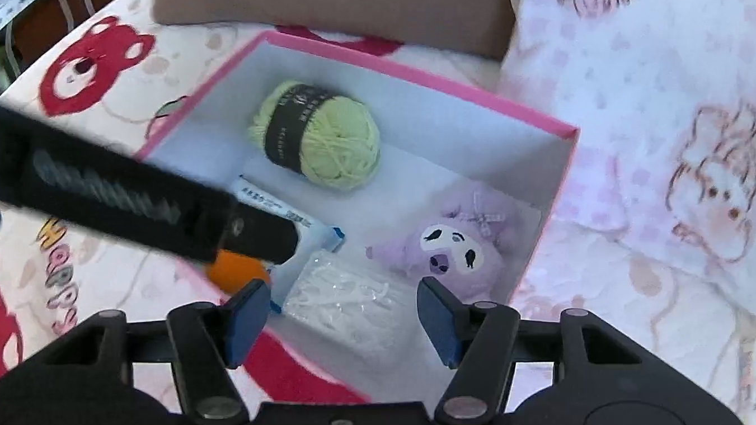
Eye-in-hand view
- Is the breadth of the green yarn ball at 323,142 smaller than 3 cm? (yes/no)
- No.
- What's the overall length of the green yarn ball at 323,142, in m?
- Approximately 0.115 m.
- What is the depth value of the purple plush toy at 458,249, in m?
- Approximately 0.277 m.
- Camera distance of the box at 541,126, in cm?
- Approximately 24.8 cm.
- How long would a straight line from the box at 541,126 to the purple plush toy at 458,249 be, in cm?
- Approximately 10.1 cm.
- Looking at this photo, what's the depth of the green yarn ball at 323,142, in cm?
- Approximately 32.7 cm.
